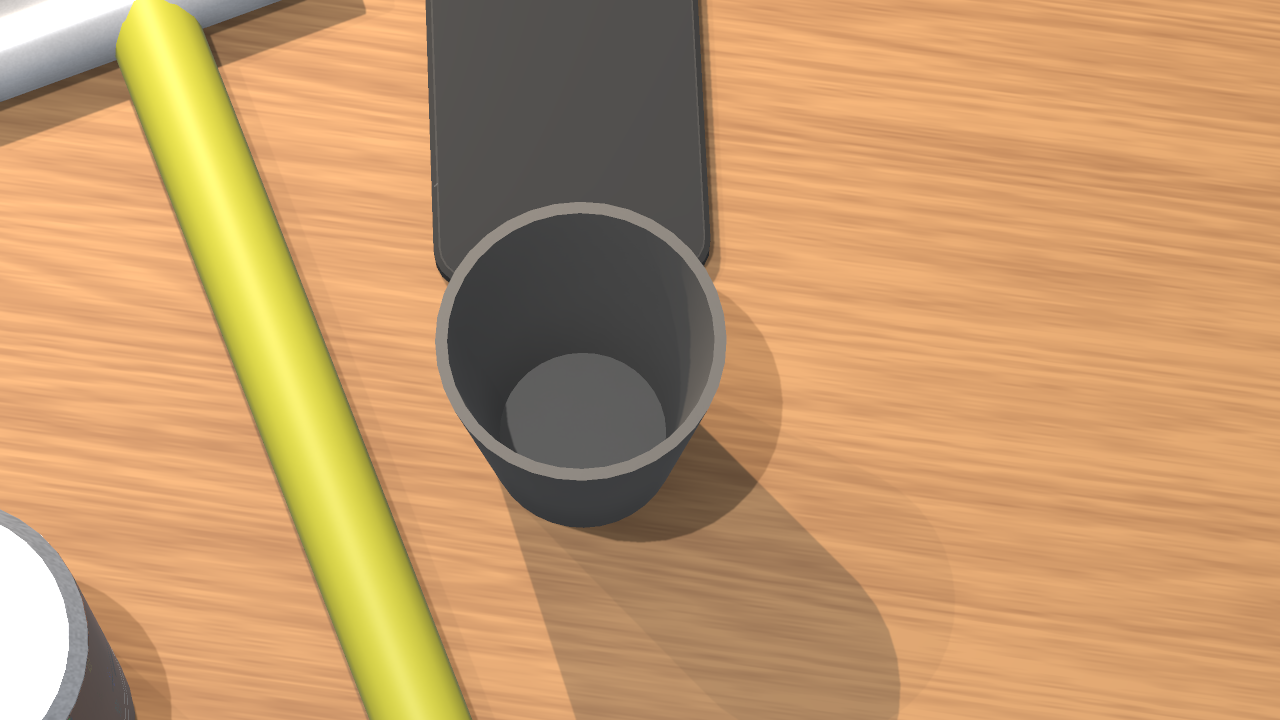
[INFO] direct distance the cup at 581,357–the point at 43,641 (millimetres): 195
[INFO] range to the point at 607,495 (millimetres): 1032
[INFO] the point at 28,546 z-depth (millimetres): 973
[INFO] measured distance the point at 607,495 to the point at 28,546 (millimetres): 151
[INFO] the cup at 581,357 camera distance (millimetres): 1098
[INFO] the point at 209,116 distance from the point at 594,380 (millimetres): 126
